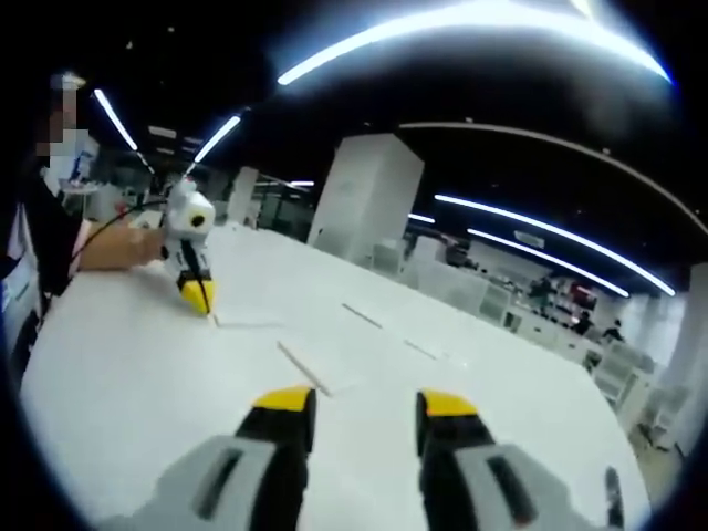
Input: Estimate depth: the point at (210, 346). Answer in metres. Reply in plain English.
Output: Looking through the camera, the point at (210, 346) is about 0.213 metres away.
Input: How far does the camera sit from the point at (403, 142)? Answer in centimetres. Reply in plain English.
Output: Relative to the camera, the point at (403, 142) sits at a depth of 310.0 centimetres.
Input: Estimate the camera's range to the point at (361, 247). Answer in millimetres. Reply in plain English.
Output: The camera sees the point at (361, 247) at a depth of 3185 millimetres.
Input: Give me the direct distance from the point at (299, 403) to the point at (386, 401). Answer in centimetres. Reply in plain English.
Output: The 3D distance between the point at (299, 403) and the point at (386, 401) comes to 17.5 centimetres.
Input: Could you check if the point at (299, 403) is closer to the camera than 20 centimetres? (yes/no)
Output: Yes
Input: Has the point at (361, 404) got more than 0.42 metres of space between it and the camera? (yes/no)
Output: No
